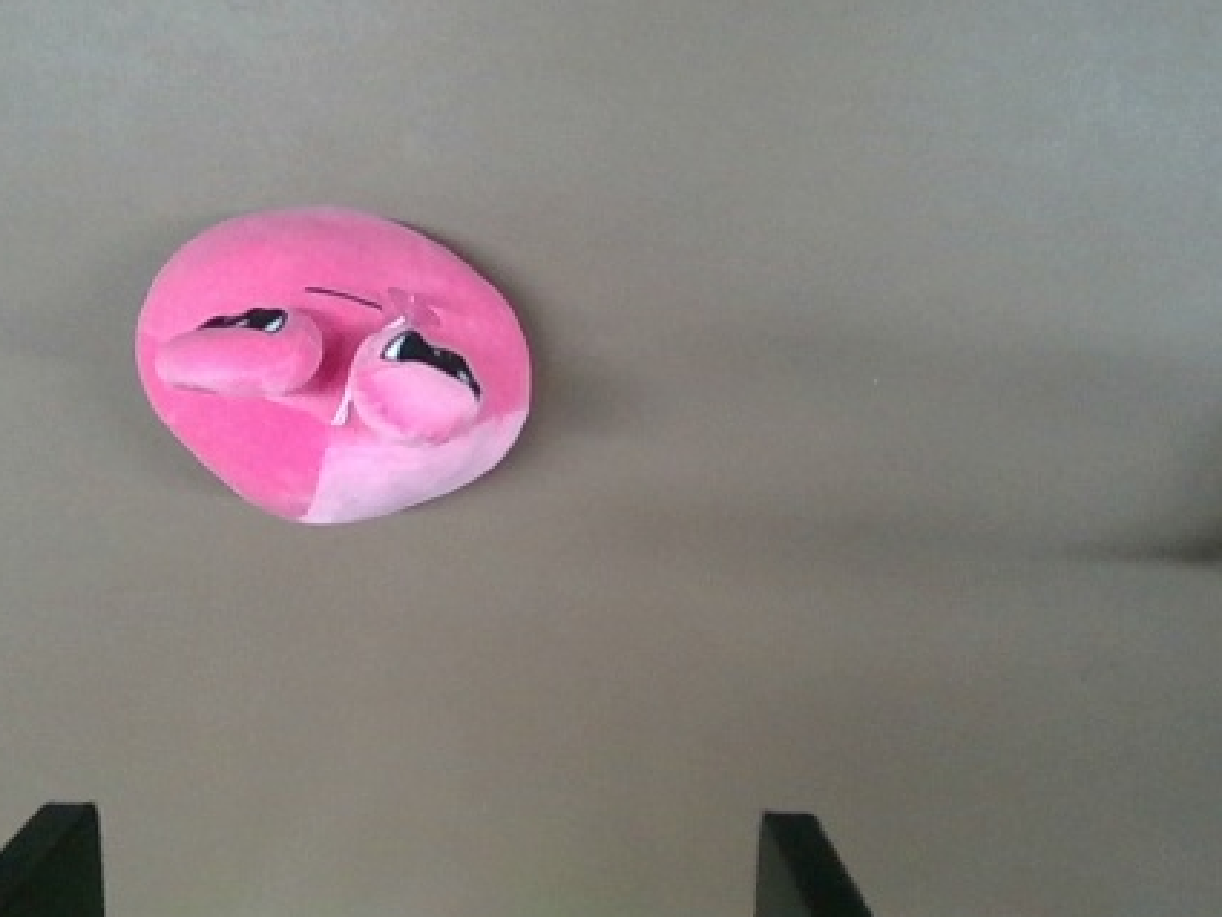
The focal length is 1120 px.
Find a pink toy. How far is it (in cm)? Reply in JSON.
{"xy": [326, 380], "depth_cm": 45.1}
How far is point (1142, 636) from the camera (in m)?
0.620
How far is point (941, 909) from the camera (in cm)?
67.0
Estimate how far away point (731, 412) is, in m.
0.596
